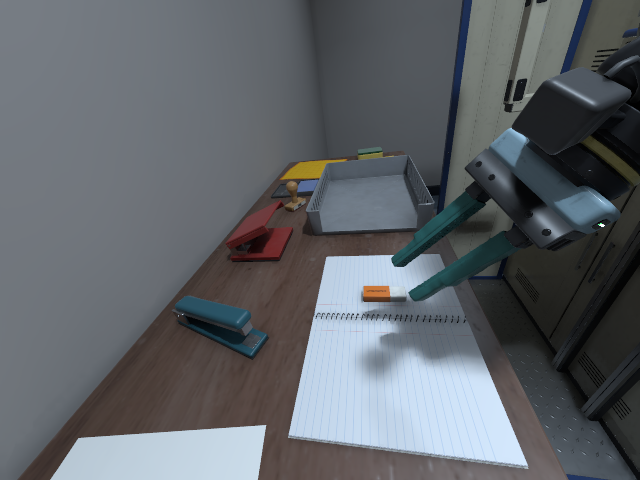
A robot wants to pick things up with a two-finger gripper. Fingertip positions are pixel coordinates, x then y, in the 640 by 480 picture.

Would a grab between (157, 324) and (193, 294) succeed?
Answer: No

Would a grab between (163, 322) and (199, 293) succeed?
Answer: No

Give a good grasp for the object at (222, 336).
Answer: [[200, 342], [233, 303]]

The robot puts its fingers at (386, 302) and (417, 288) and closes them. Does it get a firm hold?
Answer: No

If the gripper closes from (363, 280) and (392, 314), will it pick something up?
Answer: Yes

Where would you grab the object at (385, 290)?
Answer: [[358, 301], [410, 289]]

